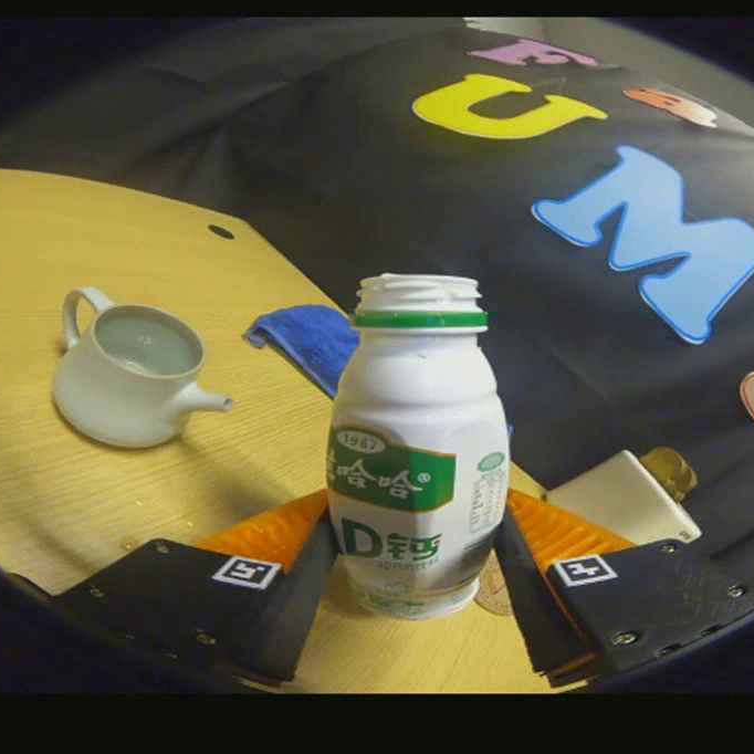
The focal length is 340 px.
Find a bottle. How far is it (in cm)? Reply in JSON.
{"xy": [418, 437], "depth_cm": 8.4}
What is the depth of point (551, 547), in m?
0.084
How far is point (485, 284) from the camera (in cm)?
44.2
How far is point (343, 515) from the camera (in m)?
0.102
